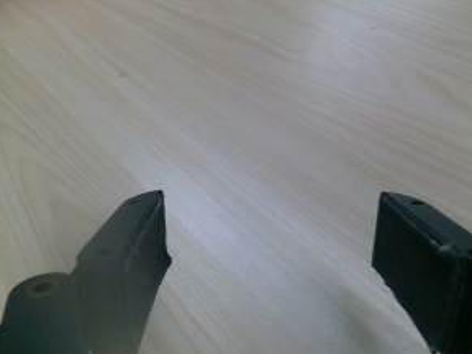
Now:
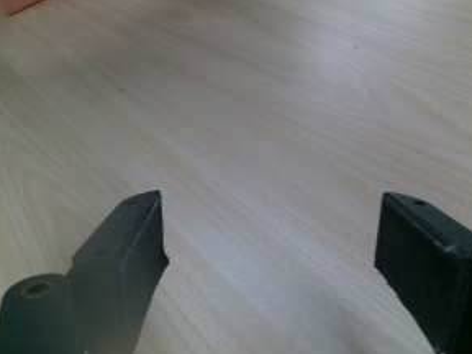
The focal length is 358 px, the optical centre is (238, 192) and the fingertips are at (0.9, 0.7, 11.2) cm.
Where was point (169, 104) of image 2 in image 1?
[174, 88]
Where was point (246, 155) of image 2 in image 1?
[257, 144]
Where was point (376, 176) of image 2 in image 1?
[396, 166]
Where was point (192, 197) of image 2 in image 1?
[199, 188]
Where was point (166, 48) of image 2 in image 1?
[170, 29]
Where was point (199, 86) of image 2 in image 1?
[205, 69]
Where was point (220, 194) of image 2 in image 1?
[229, 185]
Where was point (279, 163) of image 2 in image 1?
[292, 152]
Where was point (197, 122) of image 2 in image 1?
[204, 108]
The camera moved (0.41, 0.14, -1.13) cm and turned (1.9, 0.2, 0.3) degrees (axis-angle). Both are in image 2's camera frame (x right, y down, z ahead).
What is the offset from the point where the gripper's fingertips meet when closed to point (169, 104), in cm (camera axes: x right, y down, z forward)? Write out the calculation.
Same point in image 1: (174, 88)
Lens distortion: small
With the camera's turn undone = (174, 88) rotated by (-1.9, -0.2, -0.3) degrees = (173, 101)
Parallax in x = 173 - 169 = 4 px, too small to triangulate
Depth ≈ 22.6 cm
Right of the camera = (x - centre x) × depth / focal length = (169 - 238) × 22.6 / 358 = -4.4 cm
Down from the camera = (y - centre y) × depth / focal length = (104 - 192) × 22.6 / 358 = -5.6 cm
From the fingertips = (right, down, depth) - fingertips = (-4.4, -5.6, 22.6) - (0.9, 0.7, 11.2) = (-5.3, -6.3, 11.4) cm
Is that point where the fingertips would close? no
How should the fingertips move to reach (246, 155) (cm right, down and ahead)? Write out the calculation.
Same point in image 1: (257, 144)
Lens distortion: small
With the camera's turn undone = (257, 144) rotated by (-1.9, -0.2, -0.3) degrees = (255, 156)
Parallax in x = 255 - 246 = 9 px, too small to triangulate
Depth ≈ 19.1 cm
Right of the camera = (x - centre x) × depth / focal length = (246 - 238) × 19.1 / 358 = 0.4 cm
Down from the camera = (y - centre y) × depth / focal length = (155 - 192) × 19.1 / 358 = -2.0 cm
From the fingertips = (right, down, depth) - fingertips = (0.4, -2.0, 19.1) - (0.9, 0.7, 11.2) = (-0.5, -2.7, 7.9) cm
Is that point where the fingertips would close? no
